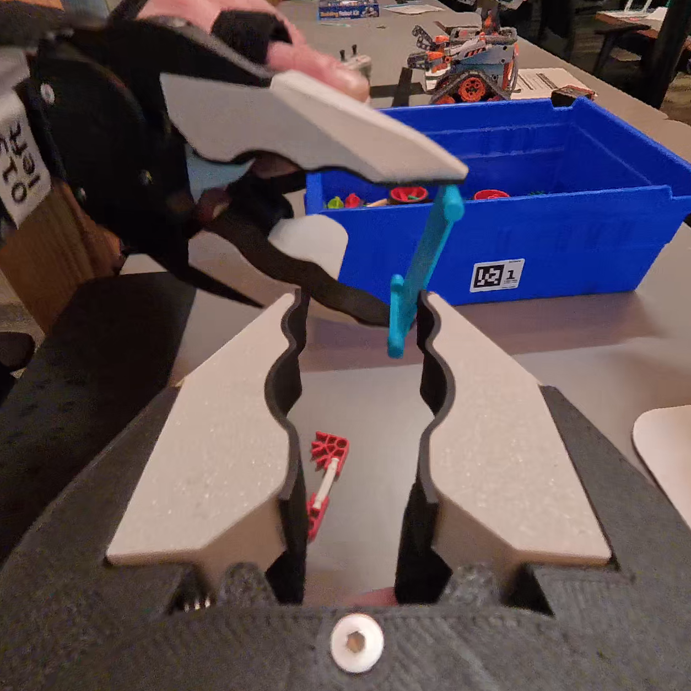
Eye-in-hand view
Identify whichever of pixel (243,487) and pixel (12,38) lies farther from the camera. pixel (12,38)
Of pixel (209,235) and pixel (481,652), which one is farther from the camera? pixel (209,235)
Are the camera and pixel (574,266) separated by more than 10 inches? yep
